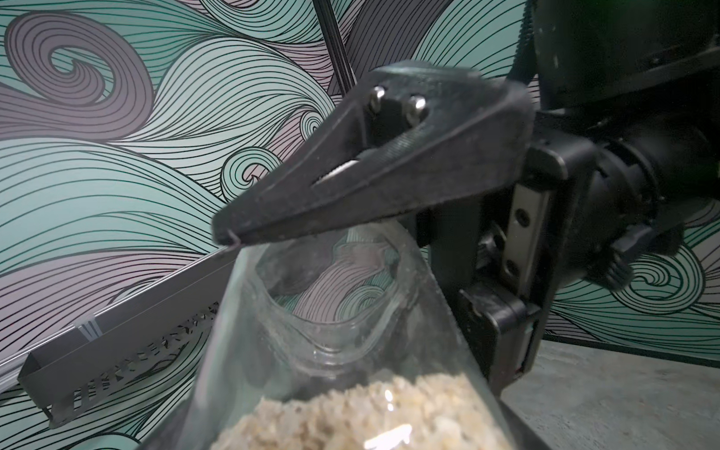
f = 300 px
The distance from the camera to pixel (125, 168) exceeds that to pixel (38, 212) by 7.2 cm.
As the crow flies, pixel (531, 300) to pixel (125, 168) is 55.3 cm.
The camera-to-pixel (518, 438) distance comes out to 7.4 cm.
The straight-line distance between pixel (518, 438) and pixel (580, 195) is 6.6 cm.
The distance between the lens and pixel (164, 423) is 7.5 cm.
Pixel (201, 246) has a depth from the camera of 51.5 cm.
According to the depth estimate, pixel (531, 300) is 11.9 cm from the camera.
